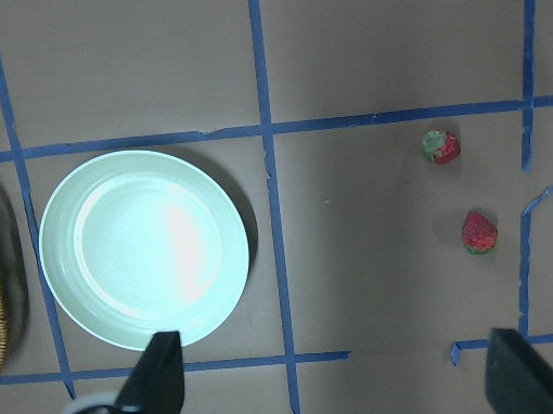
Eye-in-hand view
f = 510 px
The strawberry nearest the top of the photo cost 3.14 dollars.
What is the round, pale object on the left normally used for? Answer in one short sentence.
It is normally used for serving or holding food.
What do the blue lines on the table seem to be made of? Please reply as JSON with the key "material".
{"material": "adhesive tape"}
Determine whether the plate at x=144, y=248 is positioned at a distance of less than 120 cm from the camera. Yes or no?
Yes
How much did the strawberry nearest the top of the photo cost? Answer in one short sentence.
It cost 3.14 dollars.
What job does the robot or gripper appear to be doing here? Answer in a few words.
Probably moving strawberries onto a plate
